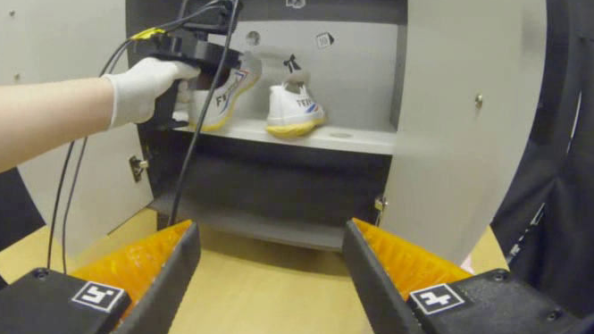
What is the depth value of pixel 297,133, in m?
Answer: I'd say 0.385 meters.
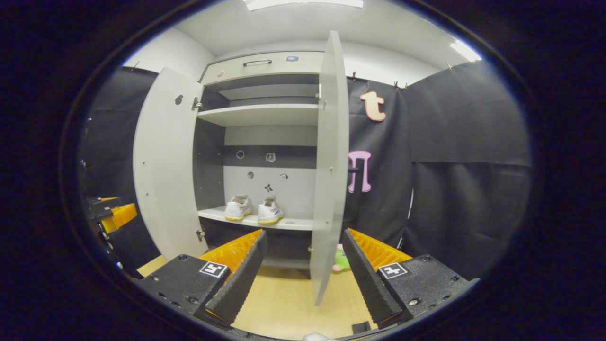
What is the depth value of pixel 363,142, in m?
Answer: I'd say 0.966 meters.
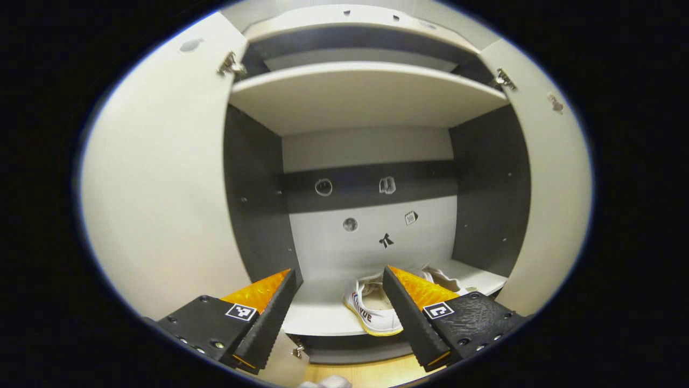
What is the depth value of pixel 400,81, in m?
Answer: I'd say 0.184 meters.
